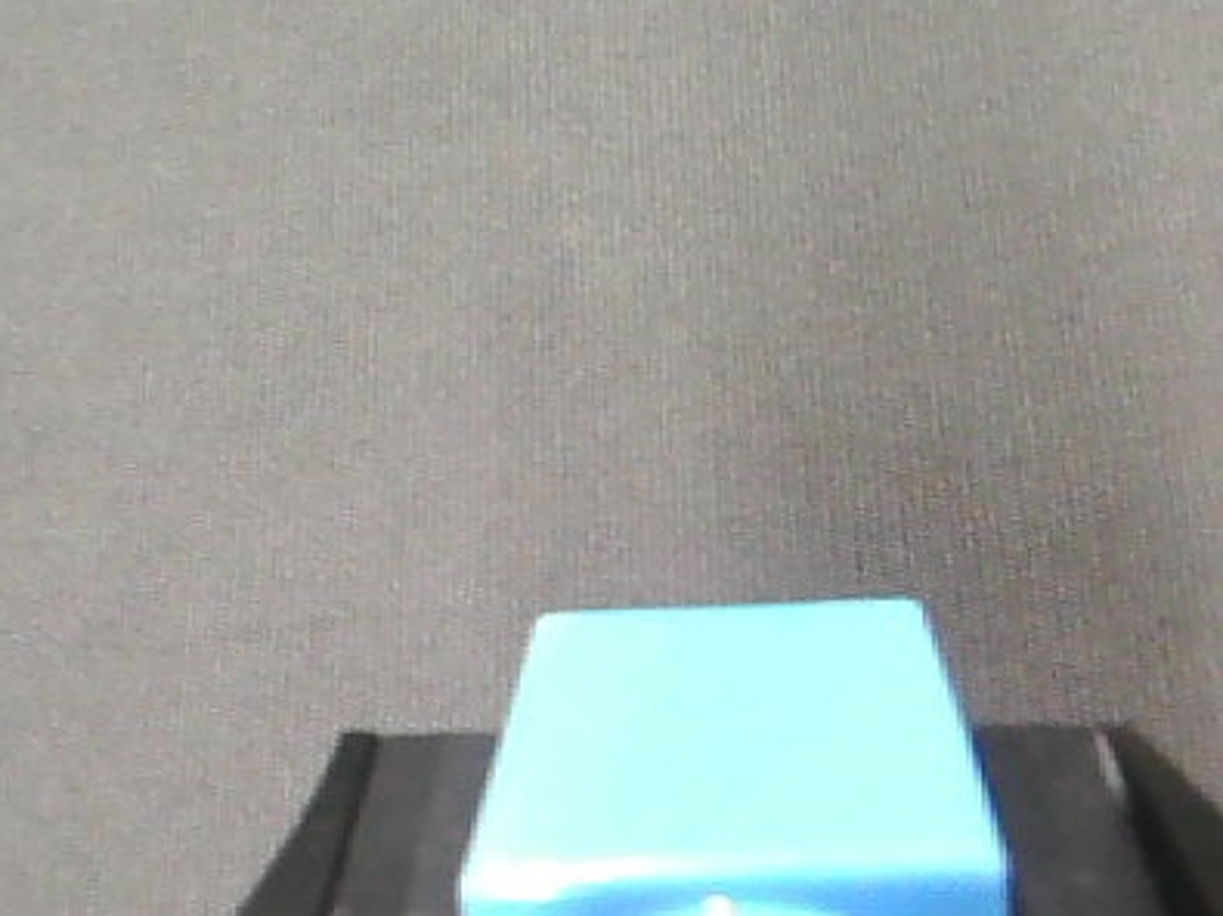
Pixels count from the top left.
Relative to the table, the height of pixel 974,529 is 0 mm.
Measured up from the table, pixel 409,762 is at 208 mm.
